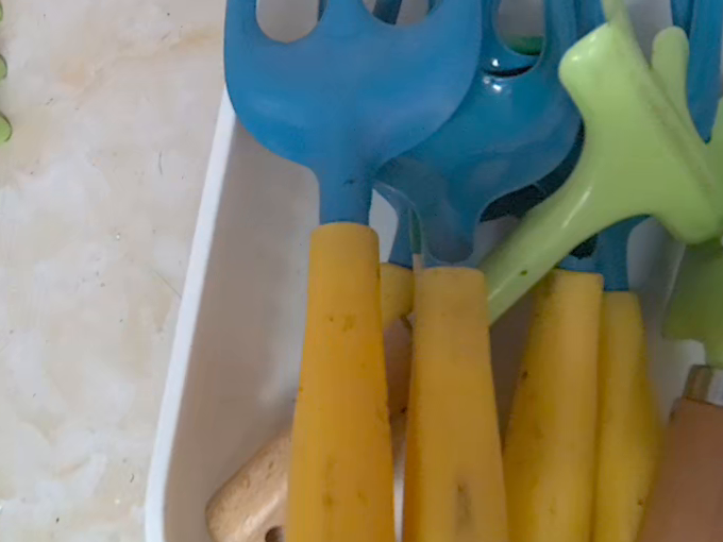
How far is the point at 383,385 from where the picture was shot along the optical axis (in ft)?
0.577

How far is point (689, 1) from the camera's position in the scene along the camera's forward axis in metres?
0.220

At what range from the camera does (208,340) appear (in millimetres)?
205

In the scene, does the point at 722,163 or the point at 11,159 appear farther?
the point at 11,159

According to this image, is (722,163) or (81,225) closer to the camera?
(722,163)

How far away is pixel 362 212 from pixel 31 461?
0.558ft

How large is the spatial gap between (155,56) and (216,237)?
0.395 feet

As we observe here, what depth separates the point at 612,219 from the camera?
0.658 ft

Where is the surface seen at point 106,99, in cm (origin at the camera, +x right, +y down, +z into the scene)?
(-10.9, -6.9, 28.5)

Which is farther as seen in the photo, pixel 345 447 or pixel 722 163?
pixel 722 163

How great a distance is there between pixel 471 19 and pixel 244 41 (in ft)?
0.206

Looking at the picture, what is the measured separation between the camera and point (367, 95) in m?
0.192

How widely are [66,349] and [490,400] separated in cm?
17.0

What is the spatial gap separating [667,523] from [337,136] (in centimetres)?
11.7

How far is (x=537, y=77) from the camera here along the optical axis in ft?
0.656

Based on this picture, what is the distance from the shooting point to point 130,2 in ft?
0.954

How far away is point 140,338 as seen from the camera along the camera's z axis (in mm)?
266

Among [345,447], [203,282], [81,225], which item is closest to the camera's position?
[345,447]

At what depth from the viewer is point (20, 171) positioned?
0.936 feet

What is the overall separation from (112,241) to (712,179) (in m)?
0.202

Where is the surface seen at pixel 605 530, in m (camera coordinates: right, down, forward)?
(0.062, 0.063, 0.212)

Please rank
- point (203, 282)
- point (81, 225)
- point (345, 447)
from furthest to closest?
point (81, 225)
point (203, 282)
point (345, 447)

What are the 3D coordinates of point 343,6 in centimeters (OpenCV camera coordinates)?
(-0.6, -7.0, 20.0)
